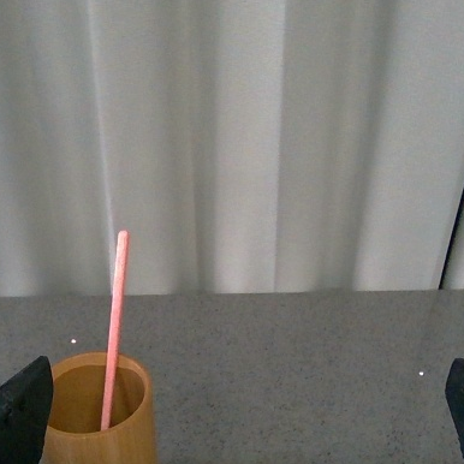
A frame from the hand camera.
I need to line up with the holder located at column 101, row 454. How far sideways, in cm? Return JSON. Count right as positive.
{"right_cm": -6.9}
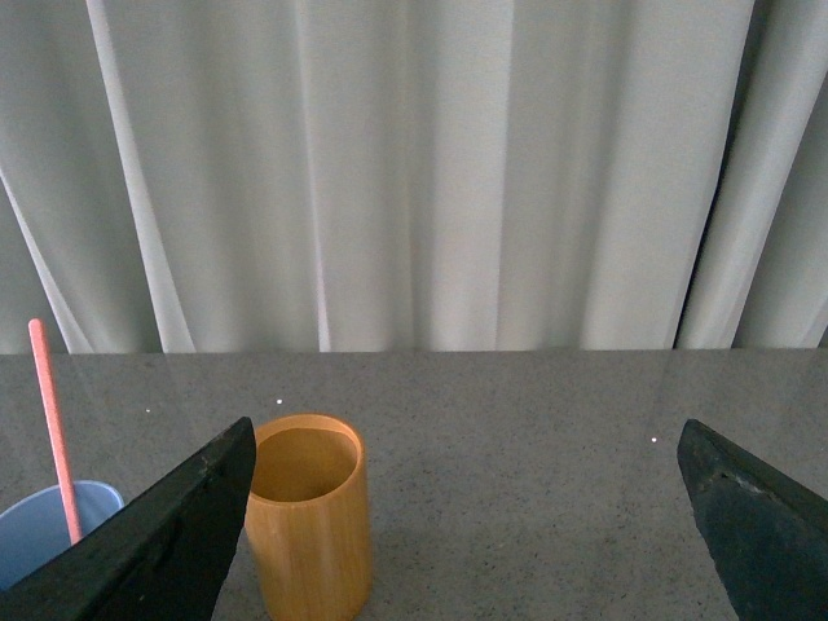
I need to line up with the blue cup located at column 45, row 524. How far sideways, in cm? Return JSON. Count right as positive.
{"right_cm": -24.3}
